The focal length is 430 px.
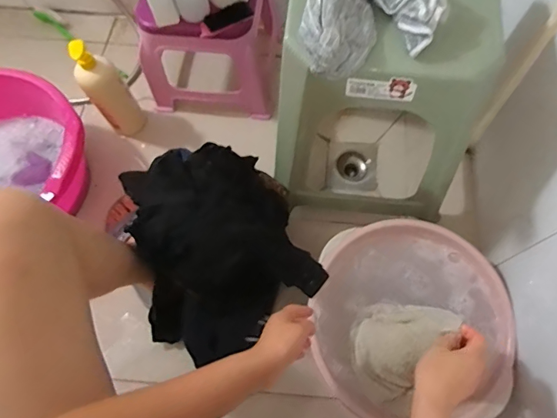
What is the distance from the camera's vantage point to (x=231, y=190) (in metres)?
0.773

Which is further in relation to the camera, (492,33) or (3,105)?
(3,105)

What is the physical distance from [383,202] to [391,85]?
1.213 ft

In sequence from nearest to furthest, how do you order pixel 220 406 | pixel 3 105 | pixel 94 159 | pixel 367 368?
1. pixel 220 406
2. pixel 367 368
3. pixel 3 105
4. pixel 94 159

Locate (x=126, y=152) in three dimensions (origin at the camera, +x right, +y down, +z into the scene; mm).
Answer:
(-392, -150, 1148)

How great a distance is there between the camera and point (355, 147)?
1.065m

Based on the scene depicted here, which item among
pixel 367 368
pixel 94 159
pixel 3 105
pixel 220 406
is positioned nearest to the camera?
pixel 220 406

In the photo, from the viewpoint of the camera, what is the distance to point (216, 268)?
2.491ft

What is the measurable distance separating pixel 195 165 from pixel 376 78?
1.311 feet

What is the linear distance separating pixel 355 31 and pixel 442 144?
247mm

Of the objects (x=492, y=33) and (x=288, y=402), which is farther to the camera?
(x=288, y=402)

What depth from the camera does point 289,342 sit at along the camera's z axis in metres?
0.552

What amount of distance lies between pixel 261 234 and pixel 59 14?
955 mm

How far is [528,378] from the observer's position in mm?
691

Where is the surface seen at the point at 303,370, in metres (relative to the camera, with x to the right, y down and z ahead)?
(0.054, 0.322, 0.885)

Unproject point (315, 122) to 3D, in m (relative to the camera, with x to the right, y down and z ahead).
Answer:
(0.095, -0.218, 1.046)

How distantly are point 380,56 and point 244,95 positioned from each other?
21.81 inches

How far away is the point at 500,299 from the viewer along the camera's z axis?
773 millimetres

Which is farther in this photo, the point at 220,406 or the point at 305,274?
the point at 305,274

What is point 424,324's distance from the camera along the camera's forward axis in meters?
0.641

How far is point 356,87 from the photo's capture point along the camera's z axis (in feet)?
1.815

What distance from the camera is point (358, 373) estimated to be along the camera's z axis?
0.741m

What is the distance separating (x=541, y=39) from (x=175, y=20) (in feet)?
2.216
